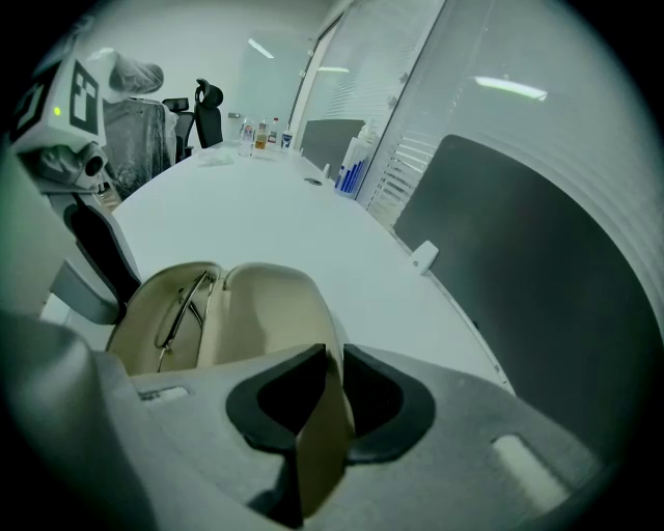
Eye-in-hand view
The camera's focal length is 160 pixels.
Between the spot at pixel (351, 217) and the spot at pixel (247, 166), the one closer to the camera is the spot at pixel (351, 217).
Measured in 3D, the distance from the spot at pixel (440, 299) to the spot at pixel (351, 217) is 10.5 inches.
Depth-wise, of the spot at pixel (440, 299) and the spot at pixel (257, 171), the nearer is the spot at pixel (440, 299).
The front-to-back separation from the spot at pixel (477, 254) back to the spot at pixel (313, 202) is 7.1 inches.
